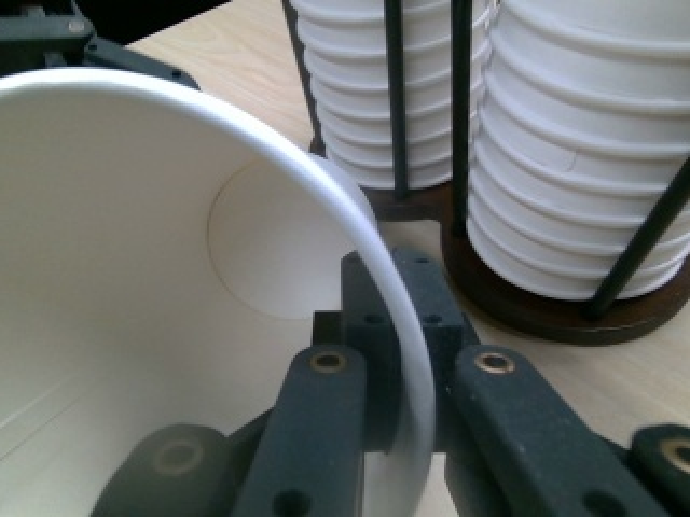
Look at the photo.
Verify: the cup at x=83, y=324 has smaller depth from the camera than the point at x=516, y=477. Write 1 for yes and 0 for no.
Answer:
0
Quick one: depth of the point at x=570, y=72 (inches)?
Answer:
4.9
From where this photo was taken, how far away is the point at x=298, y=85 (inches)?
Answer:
13.6
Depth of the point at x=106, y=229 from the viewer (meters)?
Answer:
0.118
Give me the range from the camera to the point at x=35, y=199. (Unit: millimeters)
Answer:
94
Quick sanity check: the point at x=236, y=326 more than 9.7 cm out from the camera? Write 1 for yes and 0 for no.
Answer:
1
